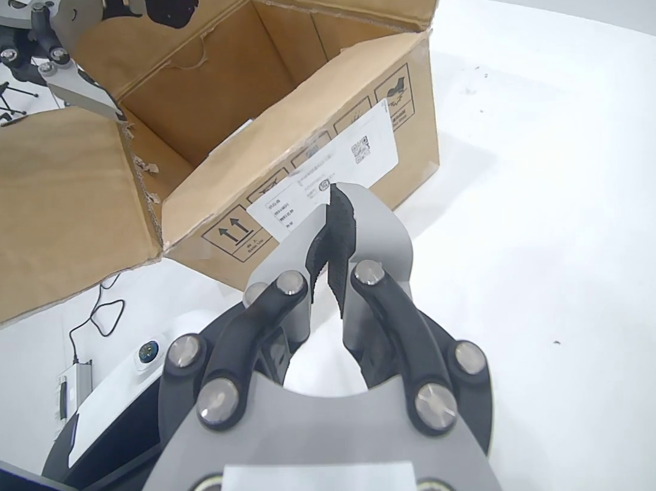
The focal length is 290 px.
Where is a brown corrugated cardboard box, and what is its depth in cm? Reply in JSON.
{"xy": [68, 203], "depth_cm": 20.7}
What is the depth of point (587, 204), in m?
0.248
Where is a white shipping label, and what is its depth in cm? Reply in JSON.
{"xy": [364, 152], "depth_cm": 22.8}
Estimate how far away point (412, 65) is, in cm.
20.7
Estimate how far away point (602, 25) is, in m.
0.335
